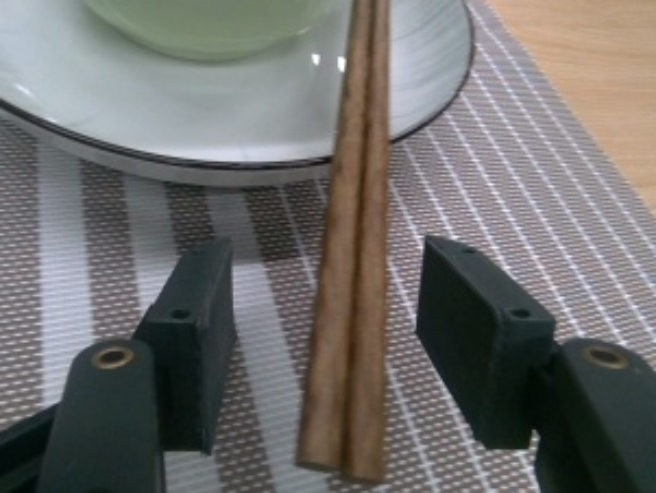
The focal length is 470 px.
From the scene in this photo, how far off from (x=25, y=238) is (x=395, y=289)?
0.331 feet

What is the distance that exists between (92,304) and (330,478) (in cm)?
6.9

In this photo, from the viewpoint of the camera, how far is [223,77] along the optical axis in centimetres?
15.5

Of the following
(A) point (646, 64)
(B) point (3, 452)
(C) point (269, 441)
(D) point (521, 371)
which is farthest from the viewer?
(A) point (646, 64)

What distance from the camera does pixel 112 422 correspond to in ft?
0.17

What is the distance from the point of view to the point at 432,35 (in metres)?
0.17

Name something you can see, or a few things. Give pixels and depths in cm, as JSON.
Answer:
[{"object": "green bowl", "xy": [199, 20], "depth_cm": 12.8}, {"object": "white plate", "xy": [177, 129], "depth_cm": 13.8}]

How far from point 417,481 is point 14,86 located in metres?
0.15

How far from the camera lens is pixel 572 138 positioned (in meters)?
0.20

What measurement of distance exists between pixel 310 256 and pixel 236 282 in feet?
0.08

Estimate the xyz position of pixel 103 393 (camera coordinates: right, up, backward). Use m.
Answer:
(-0.028, -0.018, -0.056)

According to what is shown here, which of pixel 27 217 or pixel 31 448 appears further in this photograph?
pixel 27 217

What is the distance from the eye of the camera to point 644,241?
180 mm

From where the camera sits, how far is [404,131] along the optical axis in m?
0.13

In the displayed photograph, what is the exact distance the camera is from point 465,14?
0.553ft

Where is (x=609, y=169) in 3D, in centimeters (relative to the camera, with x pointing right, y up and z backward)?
(11.1, 3.1, -19.9)

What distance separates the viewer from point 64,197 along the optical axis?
0.406 ft

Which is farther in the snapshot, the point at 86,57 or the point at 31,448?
the point at 86,57
